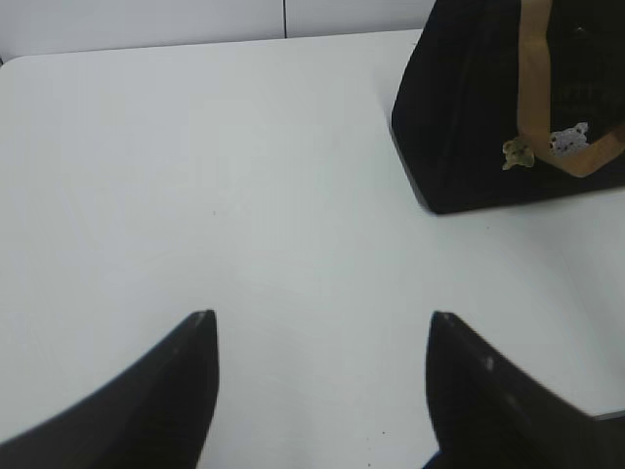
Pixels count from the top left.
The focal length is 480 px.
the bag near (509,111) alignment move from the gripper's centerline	Right by 170 mm / up by 10 mm
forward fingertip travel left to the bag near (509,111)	339 mm
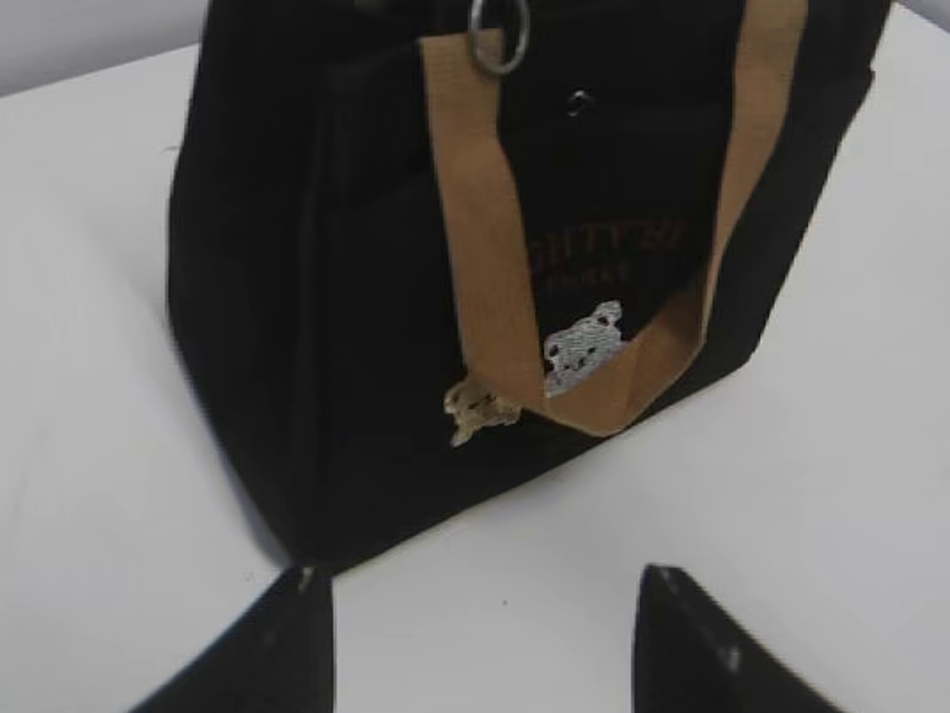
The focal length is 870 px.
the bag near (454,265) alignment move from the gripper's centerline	Left by 8 mm / up by 19 mm
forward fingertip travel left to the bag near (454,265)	161 mm
